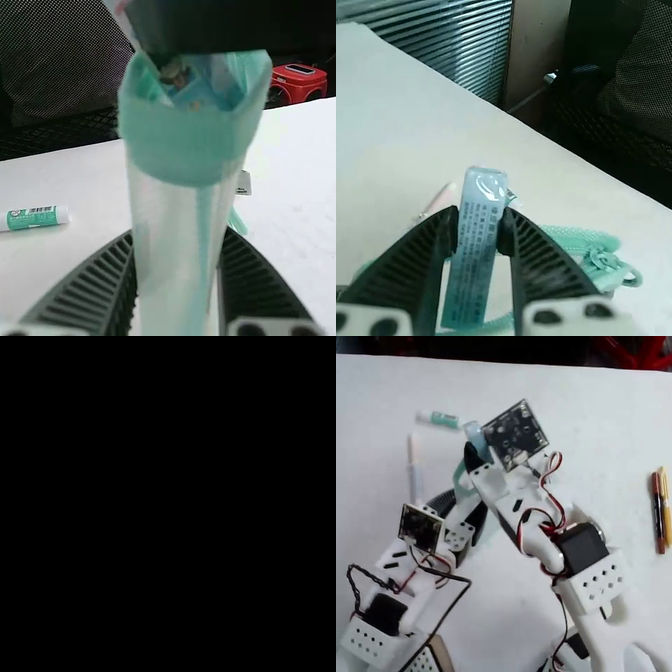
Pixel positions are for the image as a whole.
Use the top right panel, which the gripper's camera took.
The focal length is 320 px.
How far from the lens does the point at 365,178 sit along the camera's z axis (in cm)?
36.0

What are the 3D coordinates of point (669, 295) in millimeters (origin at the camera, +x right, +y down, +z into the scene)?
(167, 128, 336)

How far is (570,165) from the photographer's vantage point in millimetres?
422

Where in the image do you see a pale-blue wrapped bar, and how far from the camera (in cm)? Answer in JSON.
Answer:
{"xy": [483, 186], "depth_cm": 13.5}

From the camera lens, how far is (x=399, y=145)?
0.395 metres

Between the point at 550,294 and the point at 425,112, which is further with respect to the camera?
the point at 425,112

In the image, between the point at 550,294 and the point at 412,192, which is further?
the point at 412,192

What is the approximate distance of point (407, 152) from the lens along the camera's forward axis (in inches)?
15.42

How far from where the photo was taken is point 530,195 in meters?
0.385

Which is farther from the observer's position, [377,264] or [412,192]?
[412,192]

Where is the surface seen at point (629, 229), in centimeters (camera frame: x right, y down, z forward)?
(14.1, 7.0, 37.5)

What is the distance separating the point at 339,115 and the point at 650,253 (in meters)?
0.414

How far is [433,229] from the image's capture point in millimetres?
115

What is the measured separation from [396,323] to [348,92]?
1.448ft

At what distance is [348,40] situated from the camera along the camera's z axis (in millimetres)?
519

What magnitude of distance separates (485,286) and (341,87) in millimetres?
413

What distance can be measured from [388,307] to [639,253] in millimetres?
335

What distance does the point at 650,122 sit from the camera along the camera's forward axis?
0.728 m
